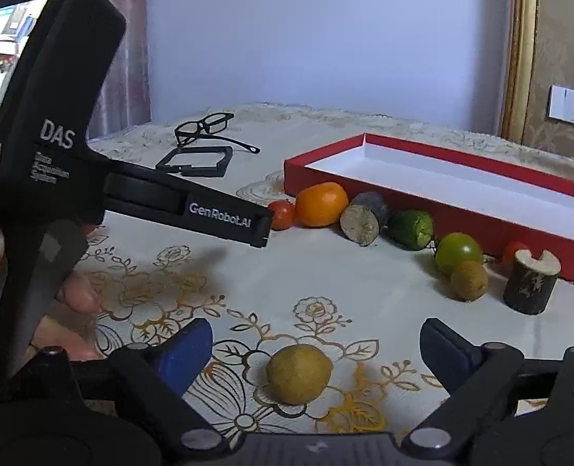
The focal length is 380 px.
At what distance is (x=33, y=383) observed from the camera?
2.79 inches

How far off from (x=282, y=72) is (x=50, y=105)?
3.830 ft

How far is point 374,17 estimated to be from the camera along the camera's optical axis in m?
0.998

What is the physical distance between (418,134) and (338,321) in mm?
560

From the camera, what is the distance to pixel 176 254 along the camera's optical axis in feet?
0.943

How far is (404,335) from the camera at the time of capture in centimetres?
20.9

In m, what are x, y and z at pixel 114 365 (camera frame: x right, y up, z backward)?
(-0.041, -0.031, -0.083)

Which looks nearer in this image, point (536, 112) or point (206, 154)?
point (206, 154)

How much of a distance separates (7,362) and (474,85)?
1.167 metres

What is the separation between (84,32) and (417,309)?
22.5 centimetres

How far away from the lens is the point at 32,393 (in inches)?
2.75

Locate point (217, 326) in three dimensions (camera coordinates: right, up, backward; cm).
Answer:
(-4.0, -5.4, -21.8)

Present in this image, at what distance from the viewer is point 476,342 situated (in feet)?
0.655

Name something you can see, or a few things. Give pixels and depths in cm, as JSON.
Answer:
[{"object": "yellow-brown fruit", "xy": [299, 374], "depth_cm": 16.1}]

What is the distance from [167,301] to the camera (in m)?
0.238

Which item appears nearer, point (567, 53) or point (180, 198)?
point (180, 198)

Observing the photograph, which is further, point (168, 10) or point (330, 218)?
point (168, 10)

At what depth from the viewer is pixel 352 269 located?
274mm
